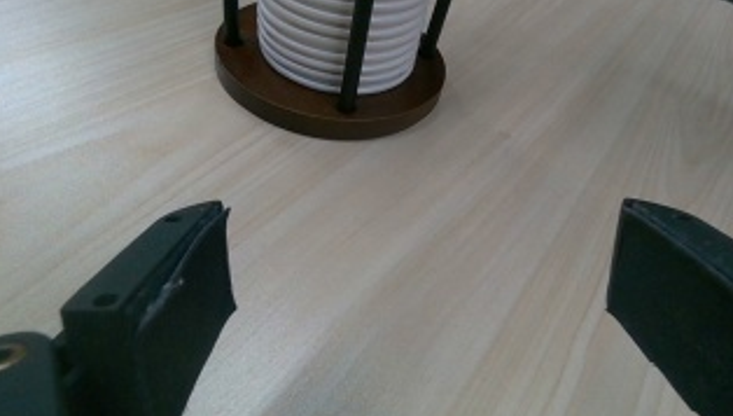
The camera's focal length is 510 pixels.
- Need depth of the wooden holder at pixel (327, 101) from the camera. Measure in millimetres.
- around 209 millimetres
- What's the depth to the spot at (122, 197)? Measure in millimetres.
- around 170 millimetres
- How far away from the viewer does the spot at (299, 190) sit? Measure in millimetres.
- around 188 millimetres
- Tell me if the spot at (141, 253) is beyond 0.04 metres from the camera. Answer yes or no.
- yes
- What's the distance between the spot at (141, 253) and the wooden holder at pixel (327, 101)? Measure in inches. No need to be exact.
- around 6 inches
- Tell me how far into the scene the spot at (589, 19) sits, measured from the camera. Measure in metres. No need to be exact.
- around 0.35 metres
